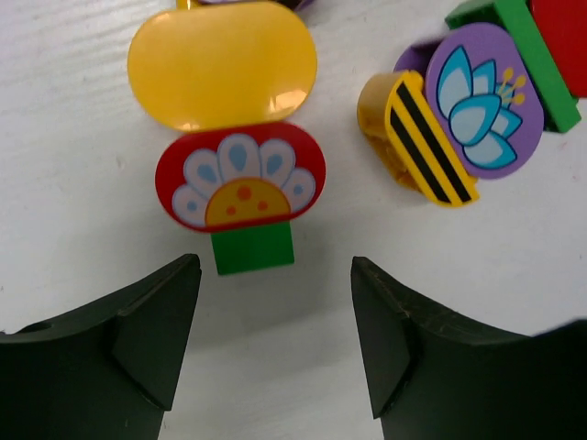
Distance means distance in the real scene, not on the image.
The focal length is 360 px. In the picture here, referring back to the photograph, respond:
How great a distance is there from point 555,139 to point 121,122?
210mm

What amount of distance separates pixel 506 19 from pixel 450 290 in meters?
0.136

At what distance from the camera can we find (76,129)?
0.486 ft

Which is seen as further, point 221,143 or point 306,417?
point 306,417

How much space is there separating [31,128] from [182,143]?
7.1 cm

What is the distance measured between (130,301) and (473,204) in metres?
0.171

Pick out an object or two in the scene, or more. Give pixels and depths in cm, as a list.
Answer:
- green brick (254, 250): 14.5 cm

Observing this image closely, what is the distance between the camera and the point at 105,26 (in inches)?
5.41

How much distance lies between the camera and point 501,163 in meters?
0.148

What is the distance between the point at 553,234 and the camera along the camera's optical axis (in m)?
0.203

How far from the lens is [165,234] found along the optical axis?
0.169 meters

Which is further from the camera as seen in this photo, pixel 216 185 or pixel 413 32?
pixel 413 32

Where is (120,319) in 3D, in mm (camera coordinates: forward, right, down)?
(82, -38, 22)

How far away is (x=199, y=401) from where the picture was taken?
0.206 meters

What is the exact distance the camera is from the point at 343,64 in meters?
0.155

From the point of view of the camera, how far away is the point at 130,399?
87 mm

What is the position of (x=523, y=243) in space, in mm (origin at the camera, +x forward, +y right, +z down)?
(202, 134, 11)

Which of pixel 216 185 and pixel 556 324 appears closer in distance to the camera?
pixel 216 185
